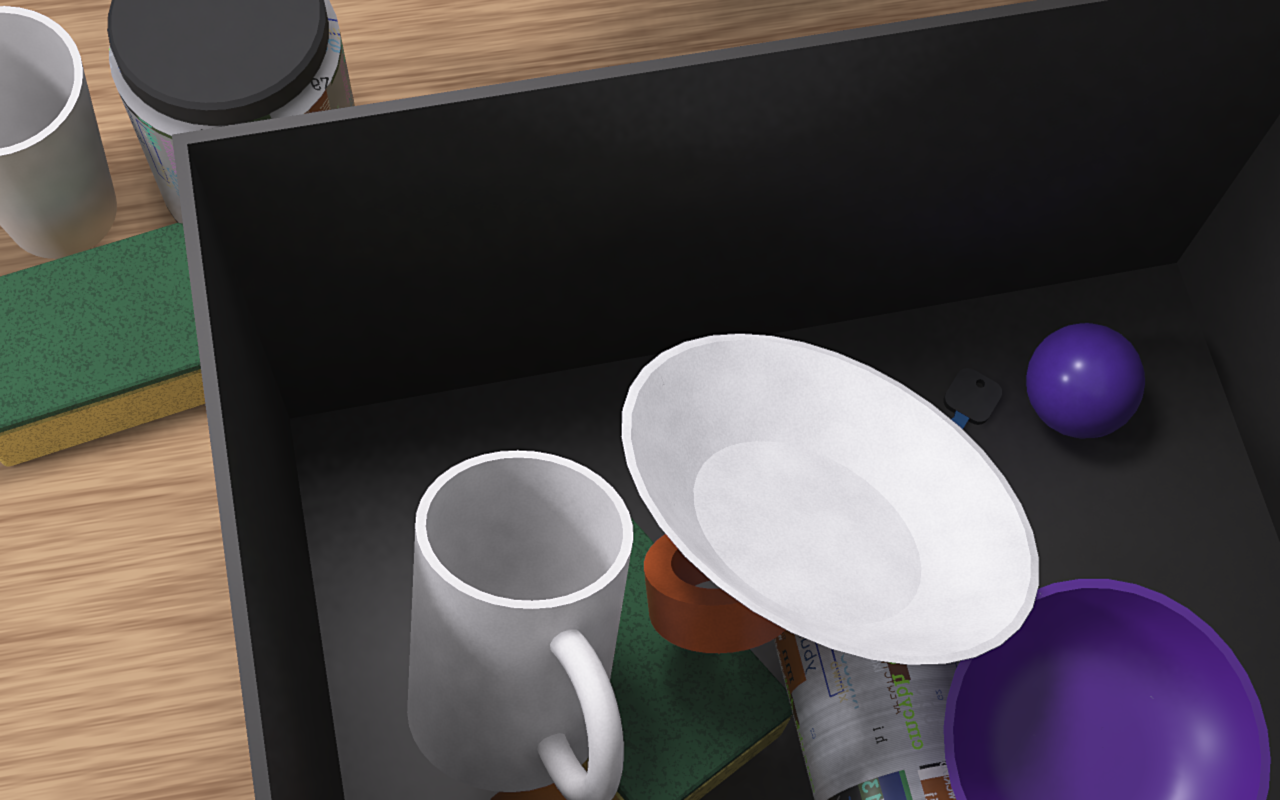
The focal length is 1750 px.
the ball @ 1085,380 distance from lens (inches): 28
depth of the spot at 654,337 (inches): 29
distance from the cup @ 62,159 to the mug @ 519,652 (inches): 12
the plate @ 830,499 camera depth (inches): 23
